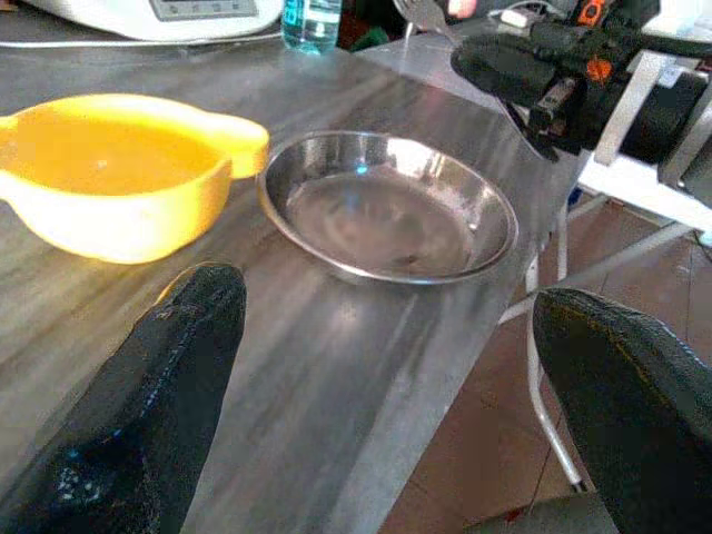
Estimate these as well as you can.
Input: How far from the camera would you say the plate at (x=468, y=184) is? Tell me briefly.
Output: Roughly 0.324 m.
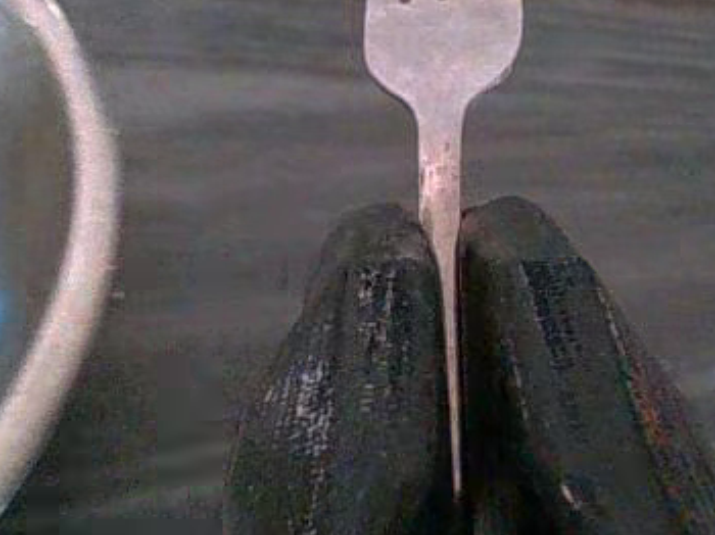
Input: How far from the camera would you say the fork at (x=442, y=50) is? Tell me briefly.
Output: Roughly 0.115 m.
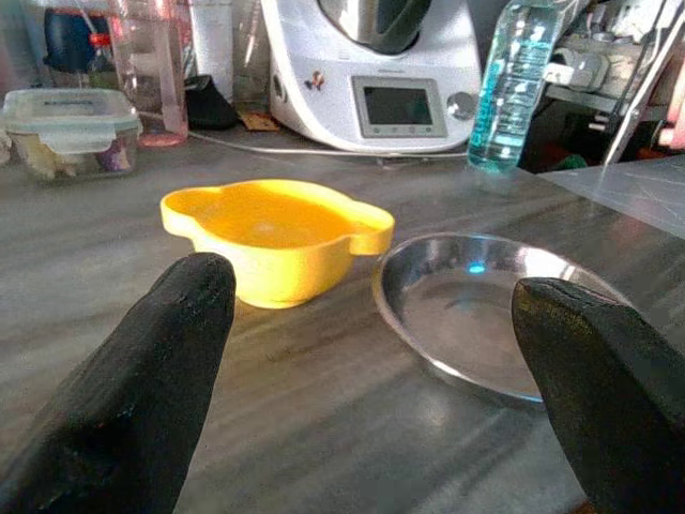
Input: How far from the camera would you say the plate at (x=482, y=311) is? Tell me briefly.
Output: Roughly 0.291 m.
